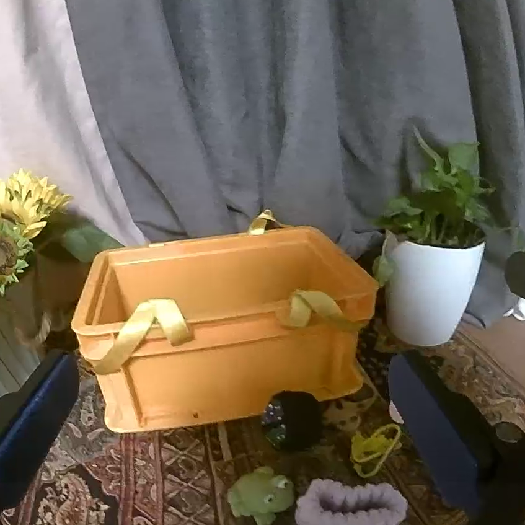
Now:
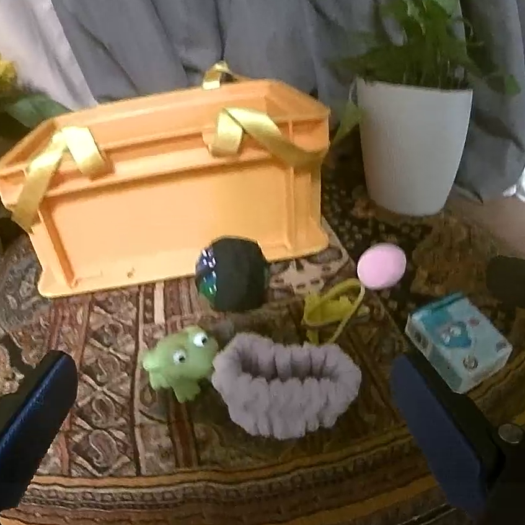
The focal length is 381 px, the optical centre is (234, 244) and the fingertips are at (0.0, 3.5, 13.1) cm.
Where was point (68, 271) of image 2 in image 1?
[139, 412]
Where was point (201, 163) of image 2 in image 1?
[272, 334]
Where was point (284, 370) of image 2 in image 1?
[353, 505]
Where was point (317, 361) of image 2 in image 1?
[376, 496]
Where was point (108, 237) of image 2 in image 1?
[180, 387]
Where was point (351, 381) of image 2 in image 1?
[402, 509]
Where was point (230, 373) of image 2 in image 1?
[315, 511]
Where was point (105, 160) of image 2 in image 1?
[190, 331]
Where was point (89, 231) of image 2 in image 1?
[162, 381]
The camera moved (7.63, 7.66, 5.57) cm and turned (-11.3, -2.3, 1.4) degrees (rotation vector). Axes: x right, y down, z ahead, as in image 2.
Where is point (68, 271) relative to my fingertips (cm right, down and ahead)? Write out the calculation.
In image 1: (139, 412)
Lens distortion: large, but it has little effect on this depth
Without the rotation = (139, 412) rotated by (11.3, 2.3, -1.4) degrees = (164, 329)
Parallax in x = 164 - 68 = 96 px
Pixels from centre = 164 - 234 = -70 px
Depth = (focal length * move right - pixels from centre * move ahead) / parallax = (381 * 7.63 - (-70) * 5.57) / 96 = (2907.03 - (-389.9)) / 96 = 3296.93 / 96 = 34.3 cm
Right of the camera ≈ -16.0 cm
Down from the camera ≈ 2.6 cm
Offset = (right, down, depth) - fingertips = (-16.0, 2.6, 34.3) - (0.0, 3.5, 13.1) = (-16.0, -0.9, 21.2) cm
Is that point where the fingertips would close? no
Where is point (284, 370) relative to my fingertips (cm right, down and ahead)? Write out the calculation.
In image 1: (353, 505)
Lens distortion: too large to triangulate
Estimated depth ≈ 20.5 cm
Right of the camera ≈ 2.8 cm
Down from the camera ≈ 7.1 cm
Offset = (right, down, depth) - fingertips = (2.8, 7.1, 20.5) - (0.0, 3.5, 13.1) = (2.8, 3.6, 7.4) cm
Is that point where the fingertips would close? no
